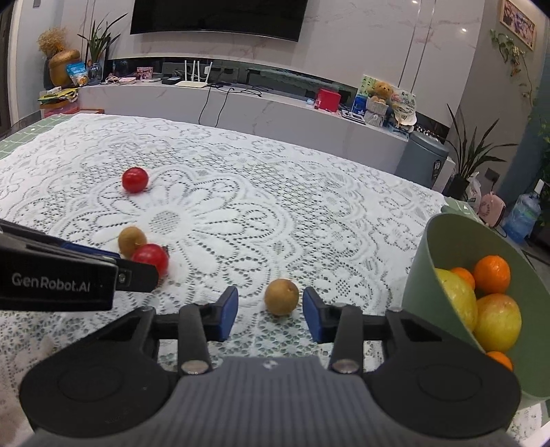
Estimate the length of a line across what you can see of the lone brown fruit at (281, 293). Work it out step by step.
Actual size ≈ 2.8 cm
Edge pixels: (281, 278), (281, 316)
Size in the image = 316 - 278 = 38 px
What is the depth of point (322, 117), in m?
1.369
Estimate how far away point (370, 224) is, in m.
0.311
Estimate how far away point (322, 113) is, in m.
1.357
